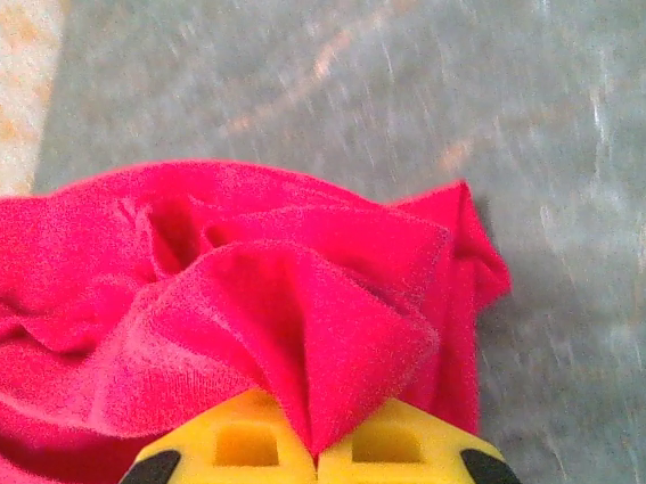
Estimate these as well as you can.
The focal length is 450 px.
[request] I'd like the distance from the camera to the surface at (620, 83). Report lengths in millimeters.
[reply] 177 millimeters
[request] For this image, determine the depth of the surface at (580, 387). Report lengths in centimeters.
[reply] 17.1 centimeters
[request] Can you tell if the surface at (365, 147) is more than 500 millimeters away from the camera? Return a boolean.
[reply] False
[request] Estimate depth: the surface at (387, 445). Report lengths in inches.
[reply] 2.9 inches
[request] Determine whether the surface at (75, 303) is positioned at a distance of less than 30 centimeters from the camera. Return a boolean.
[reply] True
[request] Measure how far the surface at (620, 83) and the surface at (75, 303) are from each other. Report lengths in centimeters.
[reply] 23.1 centimeters
